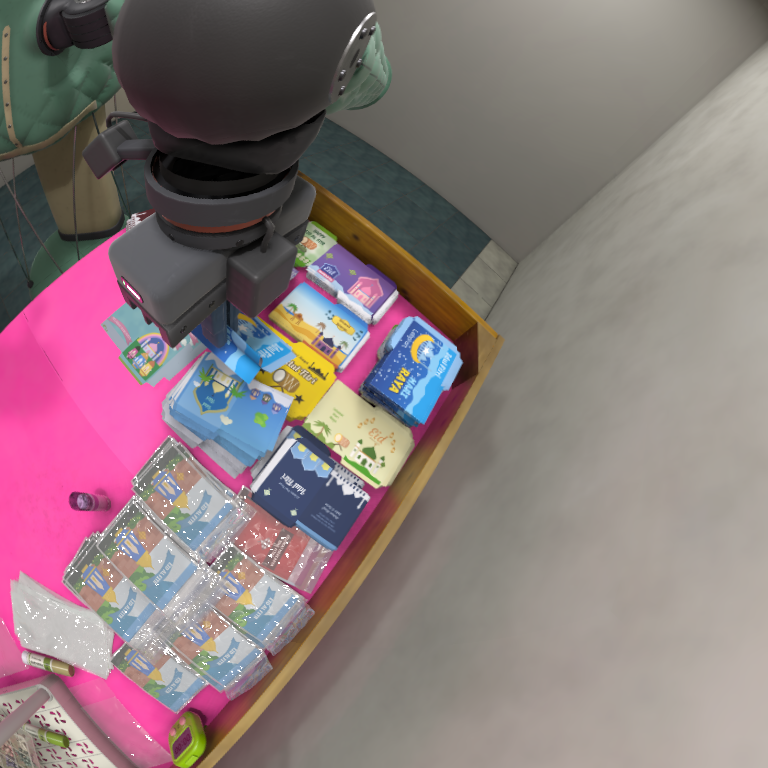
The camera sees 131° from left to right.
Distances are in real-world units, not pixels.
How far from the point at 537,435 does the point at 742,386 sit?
1.253ft

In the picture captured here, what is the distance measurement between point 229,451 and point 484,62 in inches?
86.81

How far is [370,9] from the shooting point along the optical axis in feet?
0.176

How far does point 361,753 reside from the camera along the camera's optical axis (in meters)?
0.251

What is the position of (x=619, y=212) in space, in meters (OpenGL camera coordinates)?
(0.892, 0.650, -0.936)

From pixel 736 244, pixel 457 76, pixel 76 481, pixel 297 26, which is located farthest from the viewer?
pixel 457 76

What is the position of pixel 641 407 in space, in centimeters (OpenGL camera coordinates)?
(35.8, -3.3, -37.1)

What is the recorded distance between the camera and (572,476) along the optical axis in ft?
1.358

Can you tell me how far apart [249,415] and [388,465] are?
0.641 ft

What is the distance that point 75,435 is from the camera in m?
0.297

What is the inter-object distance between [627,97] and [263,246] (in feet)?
6.847

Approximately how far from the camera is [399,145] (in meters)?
1.909

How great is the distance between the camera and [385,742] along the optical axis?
0.252m

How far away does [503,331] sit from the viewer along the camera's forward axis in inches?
50.04

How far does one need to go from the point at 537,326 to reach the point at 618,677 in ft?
3.166

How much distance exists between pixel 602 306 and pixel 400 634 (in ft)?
2.616

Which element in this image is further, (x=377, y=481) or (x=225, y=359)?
(x=377, y=481)

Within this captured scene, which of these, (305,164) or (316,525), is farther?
(305,164)

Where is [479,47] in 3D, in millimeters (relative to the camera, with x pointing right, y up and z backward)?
(535, 1886, -1147)

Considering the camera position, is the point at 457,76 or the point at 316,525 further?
the point at 457,76

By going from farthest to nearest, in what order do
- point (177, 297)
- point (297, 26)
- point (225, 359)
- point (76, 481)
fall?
1. point (76, 481)
2. point (225, 359)
3. point (177, 297)
4. point (297, 26)

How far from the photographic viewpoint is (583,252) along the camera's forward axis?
3.393ft

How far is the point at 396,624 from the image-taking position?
47.1cm
